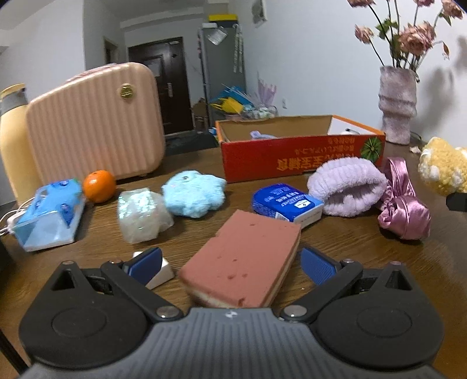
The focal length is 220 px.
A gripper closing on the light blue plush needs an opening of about 8.7 centimetres.
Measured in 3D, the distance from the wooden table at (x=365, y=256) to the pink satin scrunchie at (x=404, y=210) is 6.5 centimetres.
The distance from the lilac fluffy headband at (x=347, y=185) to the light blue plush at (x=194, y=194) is 18.8 centimetres.
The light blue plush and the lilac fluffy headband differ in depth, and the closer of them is the lilac fluffy headband.
